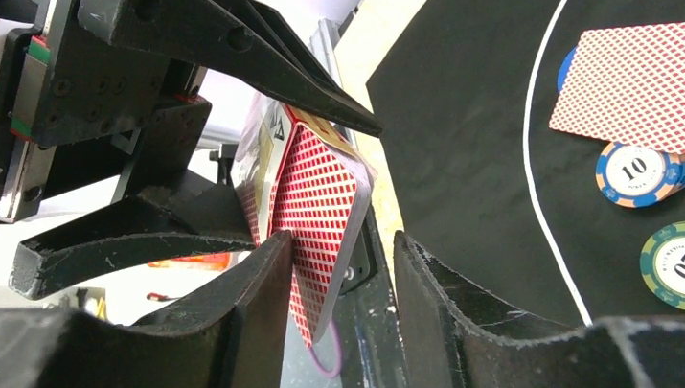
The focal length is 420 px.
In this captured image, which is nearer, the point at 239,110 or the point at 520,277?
the point at 520,277

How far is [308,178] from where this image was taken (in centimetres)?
13.7

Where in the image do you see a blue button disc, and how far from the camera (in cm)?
(564,69), 26.4 cm

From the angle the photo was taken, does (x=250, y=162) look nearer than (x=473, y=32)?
Yes

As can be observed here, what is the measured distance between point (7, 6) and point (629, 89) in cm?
28.3

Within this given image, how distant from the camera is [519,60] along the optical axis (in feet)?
0.988

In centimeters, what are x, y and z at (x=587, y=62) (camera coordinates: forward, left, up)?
(24.8, -15.0, 8.0)

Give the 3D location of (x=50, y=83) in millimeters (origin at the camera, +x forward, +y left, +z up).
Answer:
(111, 78, 30)

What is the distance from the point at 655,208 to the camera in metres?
0.214

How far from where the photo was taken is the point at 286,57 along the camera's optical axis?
0.170 meters

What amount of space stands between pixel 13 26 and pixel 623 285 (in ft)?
0.930

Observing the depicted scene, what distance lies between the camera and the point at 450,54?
36.6cm

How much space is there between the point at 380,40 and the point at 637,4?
27.6 cm

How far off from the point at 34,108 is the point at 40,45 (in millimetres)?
17

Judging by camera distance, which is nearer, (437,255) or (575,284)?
(575,284)

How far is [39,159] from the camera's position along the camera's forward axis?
5.11 inches

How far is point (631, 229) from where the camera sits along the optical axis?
223 mm

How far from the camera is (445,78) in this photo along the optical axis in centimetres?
36.9
